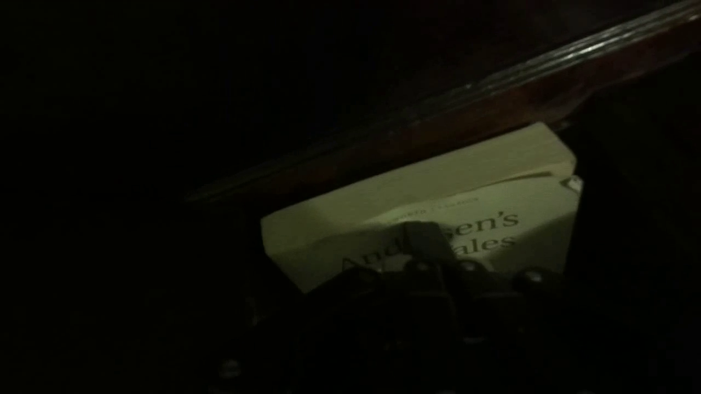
Depth reading at the ledge at (547, 65) (mm)? Leave out the unit.
146
Depth reading at point (505, 122) (mm)? Leave out the unit.
163
Depth reading at point (596, 61) (mm)? Leave out the unit.
145
